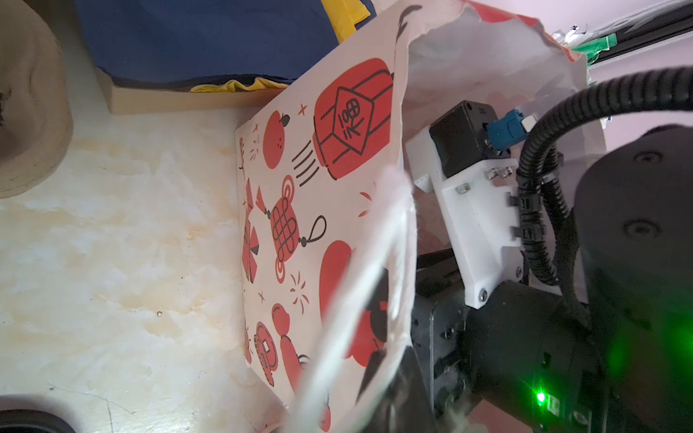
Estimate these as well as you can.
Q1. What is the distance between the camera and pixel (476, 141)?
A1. 13.9 centimeters

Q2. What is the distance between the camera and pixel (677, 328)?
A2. 5.7 centimeters

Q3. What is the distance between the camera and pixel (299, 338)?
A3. 20.0 centimeters

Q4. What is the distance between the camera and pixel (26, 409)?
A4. 23.9 centimeters

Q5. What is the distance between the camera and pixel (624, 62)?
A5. 58.2 centimeters

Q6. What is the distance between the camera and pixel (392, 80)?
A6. 12.6 centimeters

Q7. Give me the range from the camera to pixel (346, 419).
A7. 7.2 centimeters

